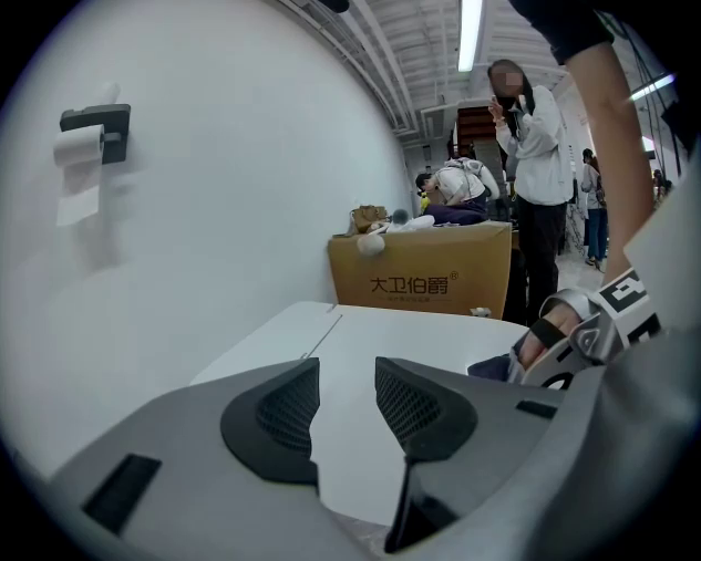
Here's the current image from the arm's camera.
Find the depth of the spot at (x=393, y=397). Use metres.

approximately 0.079 metres

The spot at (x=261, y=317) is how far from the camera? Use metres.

approximately 0.531 metres

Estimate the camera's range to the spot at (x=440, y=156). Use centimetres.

approximately 274.7 centimetres

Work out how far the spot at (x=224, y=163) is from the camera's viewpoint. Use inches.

approximately 15.0 inches

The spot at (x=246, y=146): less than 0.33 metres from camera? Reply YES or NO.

NO

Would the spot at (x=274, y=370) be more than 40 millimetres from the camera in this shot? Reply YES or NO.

YES

